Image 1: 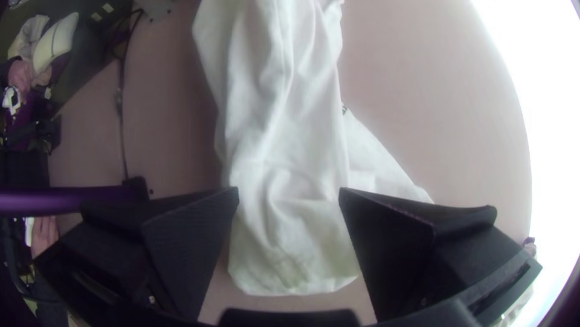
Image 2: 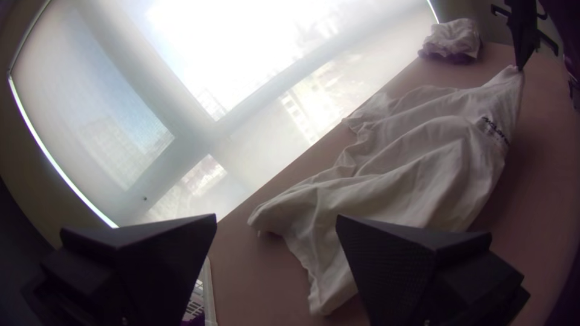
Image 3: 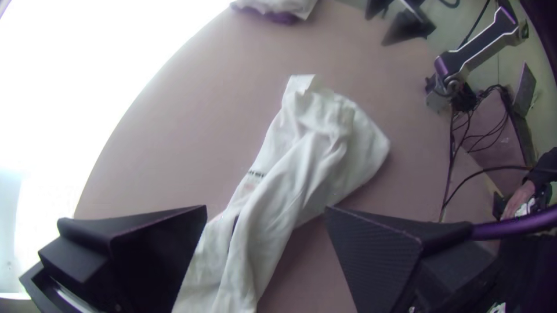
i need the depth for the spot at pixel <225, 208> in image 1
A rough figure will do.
About 10 cm.

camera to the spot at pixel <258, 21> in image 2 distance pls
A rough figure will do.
About 54 cm.

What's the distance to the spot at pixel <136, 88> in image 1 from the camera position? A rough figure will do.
About 25 cm.

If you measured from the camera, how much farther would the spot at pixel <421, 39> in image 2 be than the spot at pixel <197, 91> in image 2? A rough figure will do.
About 11 cm.

